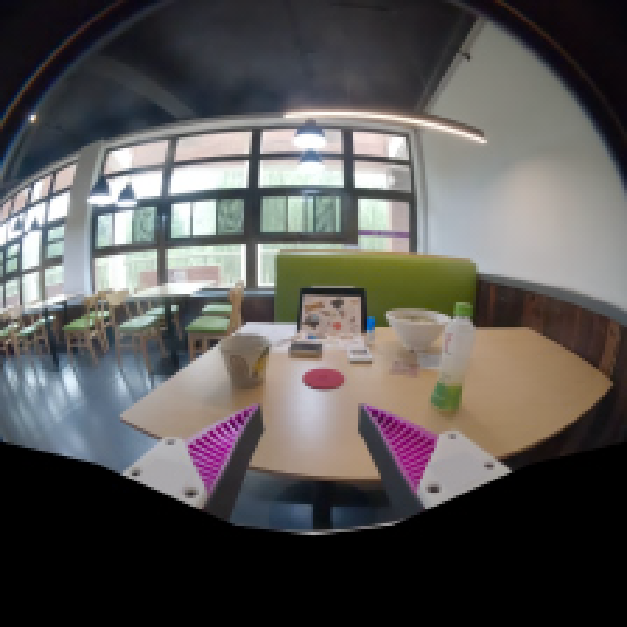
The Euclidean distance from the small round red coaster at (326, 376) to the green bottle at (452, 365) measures 269 millimetres.
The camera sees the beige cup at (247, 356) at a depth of 437 millimetres.
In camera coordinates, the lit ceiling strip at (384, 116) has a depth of 930 millimetres.
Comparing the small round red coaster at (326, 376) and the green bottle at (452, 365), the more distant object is the small round red coaster.
